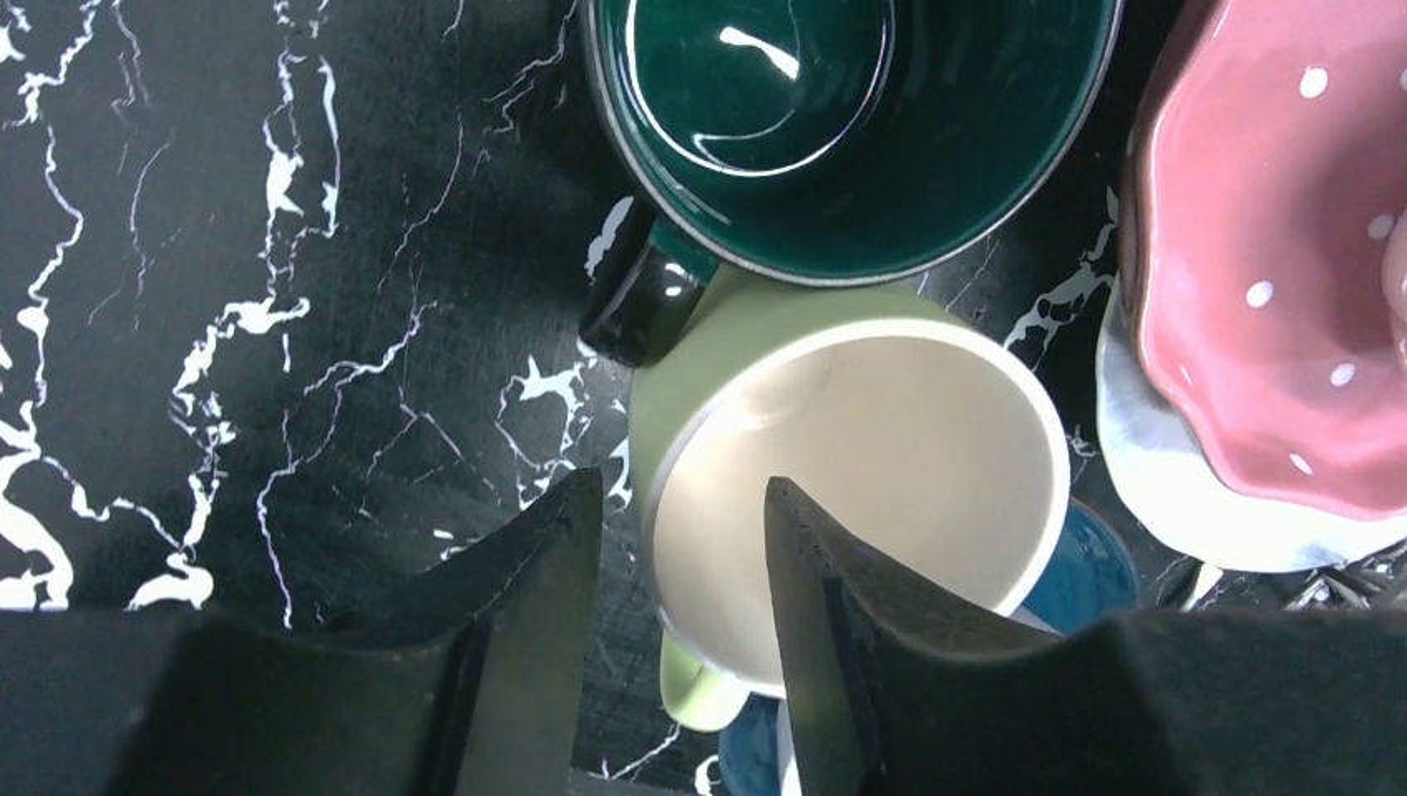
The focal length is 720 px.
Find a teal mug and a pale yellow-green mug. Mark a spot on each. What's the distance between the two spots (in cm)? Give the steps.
Teal mug: pixel (837, 131), depth ≈ 19.2 cm
Pale yellow-green mug: pixel (833, 388), depth ≈ 19.1 cm
Gap across the image ≈ 6.9 cm
Depth gap = 19.2 − 19.1 = 0.1 cm
Straight-line distance = √(gap across the image² + depth gap²) = √(6.9² + 0.1²) = 6.9 cm
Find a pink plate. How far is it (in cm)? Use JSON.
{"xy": [1268, 165], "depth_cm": 17.1}
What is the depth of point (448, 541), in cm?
23.6
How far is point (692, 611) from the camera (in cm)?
14.0
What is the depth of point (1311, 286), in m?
0.184
